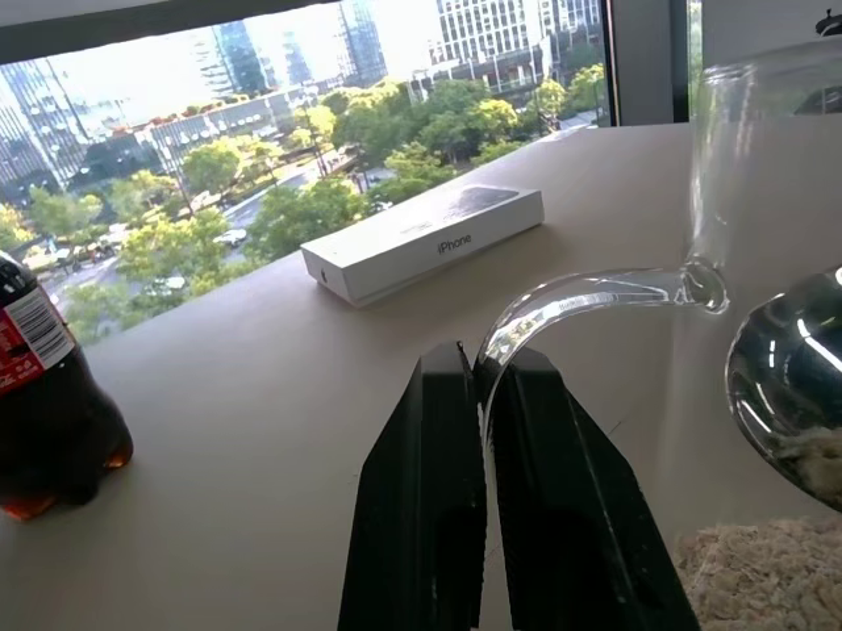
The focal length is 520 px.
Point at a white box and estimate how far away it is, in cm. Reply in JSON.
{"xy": [363, 262], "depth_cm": 34.5}
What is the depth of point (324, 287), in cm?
40.4
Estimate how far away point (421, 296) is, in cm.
34.9
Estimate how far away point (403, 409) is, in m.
0.077
